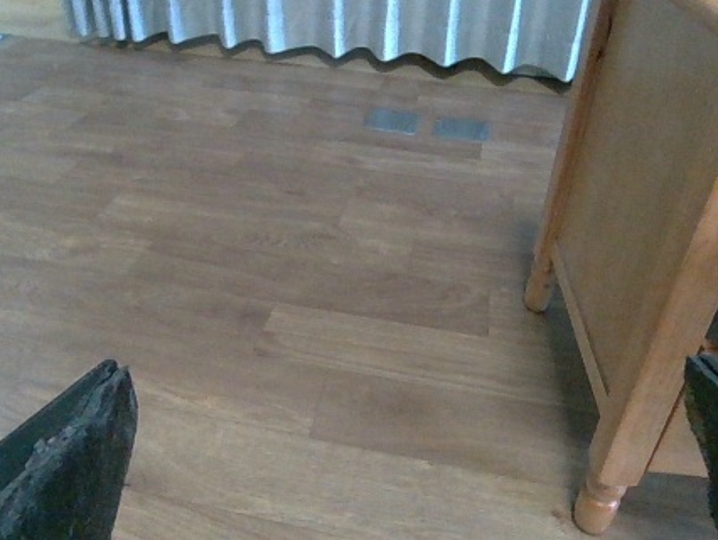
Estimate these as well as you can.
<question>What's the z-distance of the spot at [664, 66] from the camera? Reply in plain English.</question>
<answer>The distance between the lens and the spot at [664, 66] is 564 mm.</answer>
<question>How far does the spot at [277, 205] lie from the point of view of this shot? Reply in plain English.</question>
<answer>In camera coordinates, the spot at [277, 205] has a depth of 1250 mm.</answer>
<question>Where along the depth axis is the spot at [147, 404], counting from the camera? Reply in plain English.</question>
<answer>From the viewpoint of this photo, the spot at [147, 404] is 822 mm away.</answer>
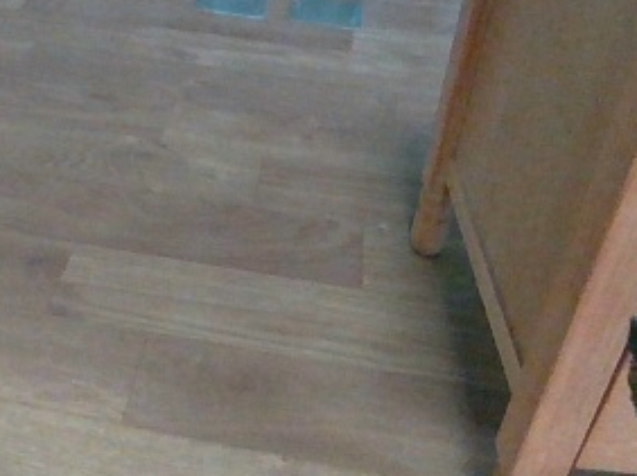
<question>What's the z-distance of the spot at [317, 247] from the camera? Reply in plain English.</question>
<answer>The distance between the lens and the spot at [317, 247] is 1034 mm.</answer>
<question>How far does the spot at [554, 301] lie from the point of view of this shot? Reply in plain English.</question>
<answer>In camera coordinates, the spot at [554, 301] has a depth of 612 mm.</answer>
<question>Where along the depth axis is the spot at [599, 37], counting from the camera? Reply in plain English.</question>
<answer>From the viewpoint of this photo, the spot at [599, 37] is 576 mm away.</answer>
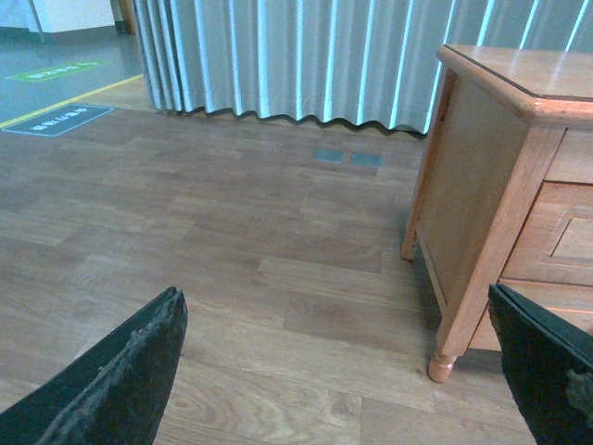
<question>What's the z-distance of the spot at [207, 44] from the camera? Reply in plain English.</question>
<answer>The distance between the lens and the spot at [207, 44] is 1821 mm.</answer>
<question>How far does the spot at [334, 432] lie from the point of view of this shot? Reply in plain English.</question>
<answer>In camera coordinates, the spot at [334, 432] has a depth of 603 mm.</answer>
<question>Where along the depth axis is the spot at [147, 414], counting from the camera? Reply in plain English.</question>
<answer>From the viewpoint of this photo, the spot at [147, 414] is 79 mm away.</answer>
